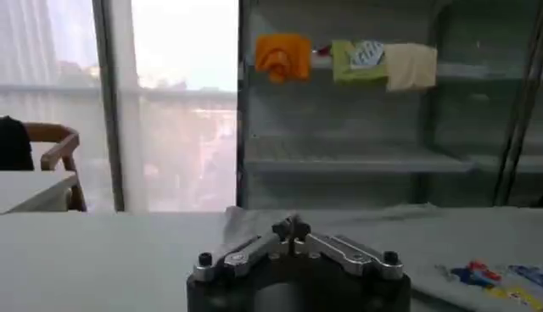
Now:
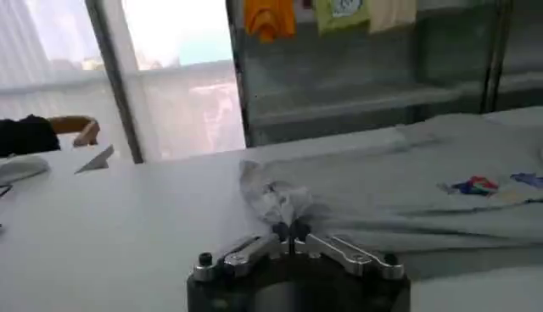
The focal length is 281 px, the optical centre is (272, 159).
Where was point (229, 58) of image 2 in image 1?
[233, 91]
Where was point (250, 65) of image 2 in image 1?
[254, 102]
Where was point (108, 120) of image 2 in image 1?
[92, 134]
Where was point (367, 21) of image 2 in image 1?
[386, 78]
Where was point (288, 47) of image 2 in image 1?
[297, 90]
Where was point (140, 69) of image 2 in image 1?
[141, 84]
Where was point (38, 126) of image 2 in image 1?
[12, 131]
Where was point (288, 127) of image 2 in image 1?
[284, 173]
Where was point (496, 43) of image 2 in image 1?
[518, 122]
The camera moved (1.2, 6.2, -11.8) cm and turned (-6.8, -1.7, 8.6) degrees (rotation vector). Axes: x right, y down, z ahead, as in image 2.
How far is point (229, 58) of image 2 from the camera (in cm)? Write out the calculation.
Match in image 1: (233, 91)
Lens distortion: small
Corrected for the turn = (233, 91) rotated by (6.8, 1.7, -8.6) degrees = (228, 61)
Shift in y = 61 − 58 = 3 px, too small to triangulate
Depth ≈ 156.4 cm
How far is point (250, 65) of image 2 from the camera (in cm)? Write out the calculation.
Match in image 1: (254, 102)
Lens distortion: small
Corrected for the turn = (254, 102) rotated by (6.8, 1.7, -8.6) degrees = (251, 69)
Shift in y = 69 − 65 = 4 px, too small to triangulate
Depth ≈ 140.3 cm
